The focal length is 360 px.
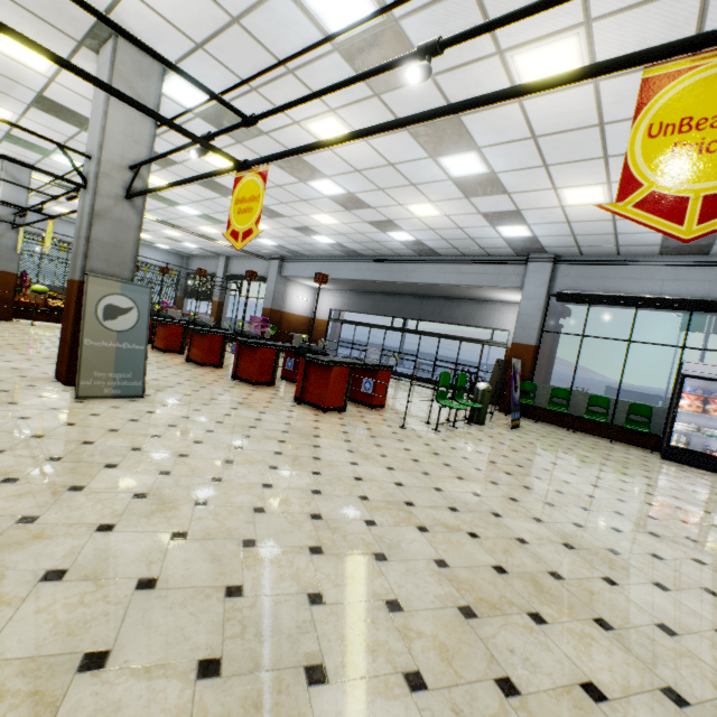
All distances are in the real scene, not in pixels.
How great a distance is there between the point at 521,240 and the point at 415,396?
5.47m

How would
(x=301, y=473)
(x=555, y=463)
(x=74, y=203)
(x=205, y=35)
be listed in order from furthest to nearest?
(x=74, y=203), (x=555, y=463), (x=205, y=35), (x=301, y=473)

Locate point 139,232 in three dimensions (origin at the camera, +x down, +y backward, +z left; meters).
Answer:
(-1.99, -5.66, 3.46)

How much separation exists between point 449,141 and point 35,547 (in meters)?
7.06

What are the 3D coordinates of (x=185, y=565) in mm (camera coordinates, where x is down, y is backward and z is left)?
(1177, -2041, 985)

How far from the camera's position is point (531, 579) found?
252 centimetres

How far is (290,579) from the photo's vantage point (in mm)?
2078

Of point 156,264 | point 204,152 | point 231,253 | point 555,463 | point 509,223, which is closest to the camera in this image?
point 204,152

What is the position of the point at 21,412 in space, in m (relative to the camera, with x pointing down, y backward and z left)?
(0.59, -3.90, 3.66)

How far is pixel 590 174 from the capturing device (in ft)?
20.5

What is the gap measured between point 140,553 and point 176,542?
0.20 metres

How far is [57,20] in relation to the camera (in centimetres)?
493

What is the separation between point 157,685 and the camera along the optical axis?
1373mm

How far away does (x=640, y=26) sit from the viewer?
11.7 feet

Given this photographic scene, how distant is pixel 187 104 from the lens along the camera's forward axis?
639cm

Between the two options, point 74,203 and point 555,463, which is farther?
point 74,203

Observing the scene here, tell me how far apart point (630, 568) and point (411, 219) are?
29.6 ft

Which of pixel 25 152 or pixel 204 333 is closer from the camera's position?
pixel 204 333

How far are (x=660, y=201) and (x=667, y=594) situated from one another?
9.28ft

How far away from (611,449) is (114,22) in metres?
10.4

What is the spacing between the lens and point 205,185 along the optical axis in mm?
10289

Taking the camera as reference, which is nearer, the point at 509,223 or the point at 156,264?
the point at 509,223

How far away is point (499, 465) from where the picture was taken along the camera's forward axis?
525cm
